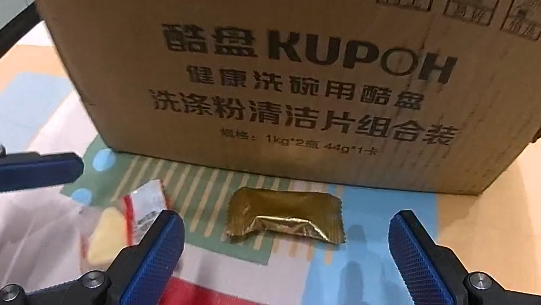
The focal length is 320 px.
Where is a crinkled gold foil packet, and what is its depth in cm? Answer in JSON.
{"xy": [284, 215], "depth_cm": 14.8}
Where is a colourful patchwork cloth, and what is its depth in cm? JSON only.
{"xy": [517, 235], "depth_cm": 14.7}
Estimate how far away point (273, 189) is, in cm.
16.9
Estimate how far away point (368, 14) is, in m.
0.092
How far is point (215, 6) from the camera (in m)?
0.097
